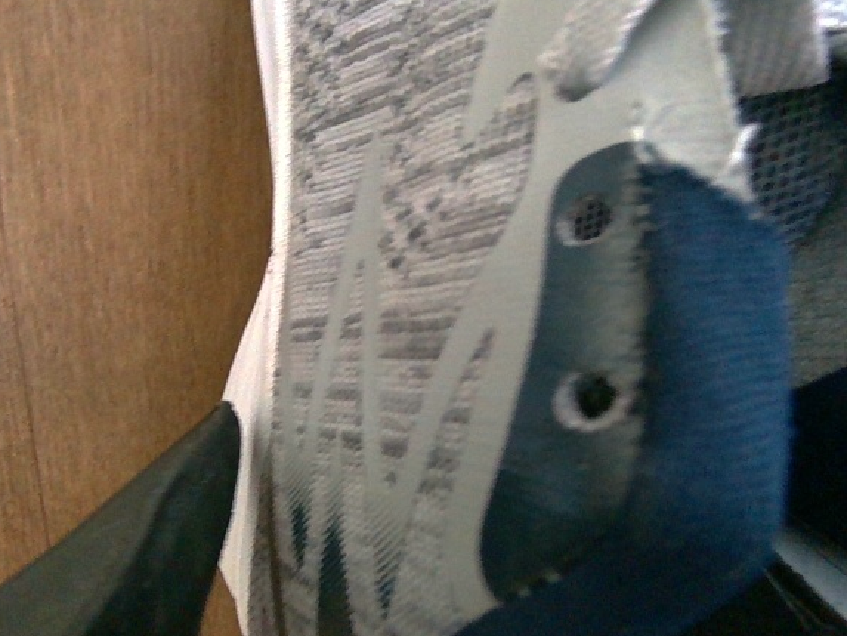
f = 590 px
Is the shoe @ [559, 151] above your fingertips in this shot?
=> yes
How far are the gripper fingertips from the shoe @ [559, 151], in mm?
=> roughly 61 mm
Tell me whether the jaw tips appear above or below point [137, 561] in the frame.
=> above
